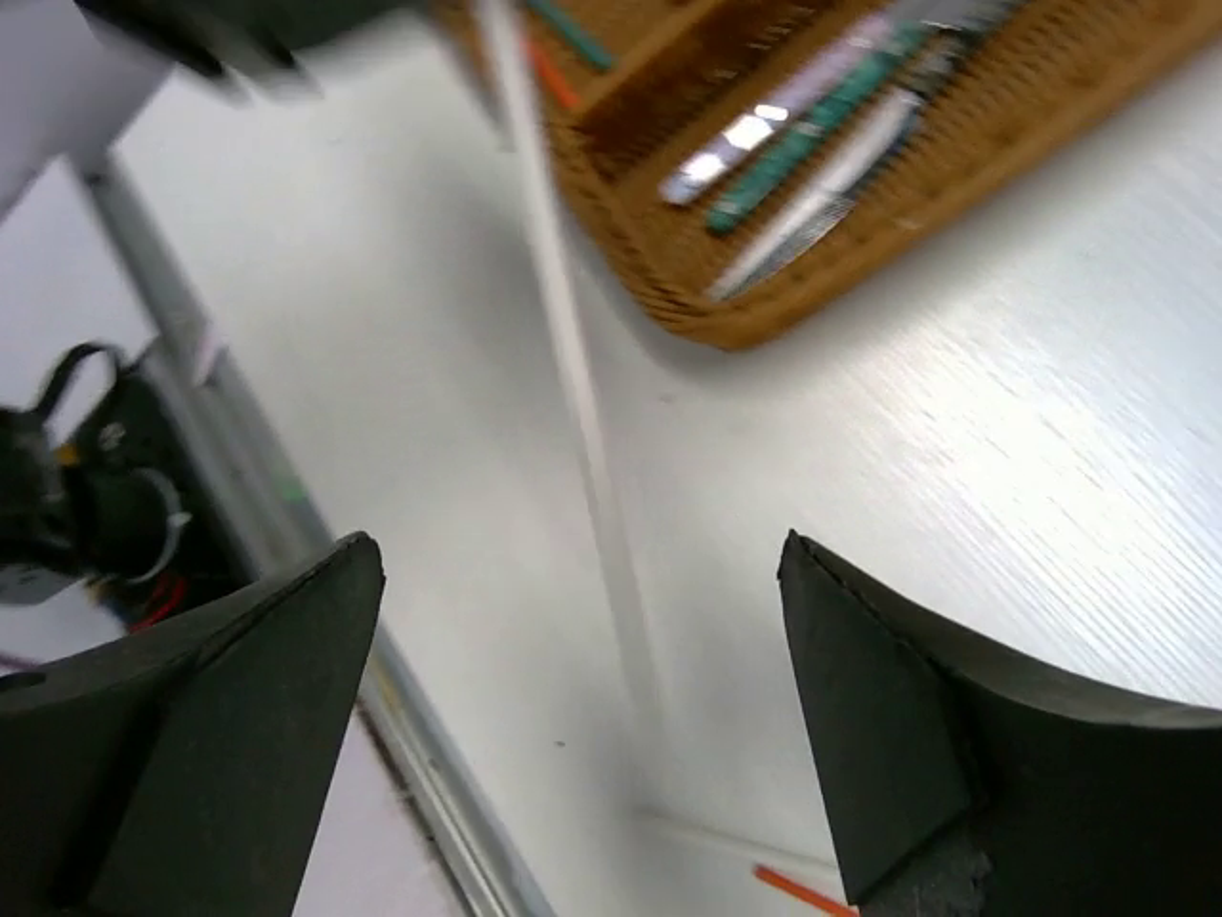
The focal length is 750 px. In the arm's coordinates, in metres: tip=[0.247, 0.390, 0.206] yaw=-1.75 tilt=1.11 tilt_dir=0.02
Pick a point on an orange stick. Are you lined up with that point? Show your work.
Orange stick: pixel (770, 877)
Going straight down, the gripper lands at: (757, 583)
Error right in the picture ≈ 0.002 m
Error up in the picture ≈ -0.121 m
Picture right, in the arm's axes = (cos(yaw), sin(yaw)) = (cos(-1.75), sin(-1.75)) = (-0.178, -0.984)
Picture up, in the arm's axes = (-sin(yaw), cos(yaw)) = (0.984, -0.178)
Move = error right * picture right + error up * picture up = 0.002 * (-0.178, -0.984) + (-0.121) * (0.984, -0.178) = (-0.119, 0.020) m
New position = tip + move = (0.247, 0.390) + (-0.119, 0.020) = (0.128, 0.410) m
Distance to move = sqrt((-0.119)^2 + 0.020^2) = 0.121 m
Lined up (within 0.02 m)? 0.121 >= 0.02, so no
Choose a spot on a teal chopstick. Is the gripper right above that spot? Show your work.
Teal chopstick: pixel (583, 42)
Going straight down, the gripper lands at: (757, 583)
Error right in the picture ≈ -0.075 m
Error up in the picture ≈ 0.268 m
Picture right, in the arm's axes = (cos(yaw), sin(yaw)) = (cos(-1.75), sin(-1.75)) = (-0.178, -0.984)
Picture up, in the arm's axes = (-sin(yaw), cos(yaw)) = (0.984, -0.178)
Move = error right * picture right + error up * picture up = -0.075 * (-0.178, -0.984) + 0.268 * (0.984, -0.178) = (0.277, 0.026) m
New position = tip + move = (0.247, 0.390) + (0.277, 0.026) = (0.524, 0.416) m
Distance to move = sqrt(0.277^2 + 0.026^2) = 0.278 m
Lined up (within 0.02 m)? 0.278 >= 0.02, so no
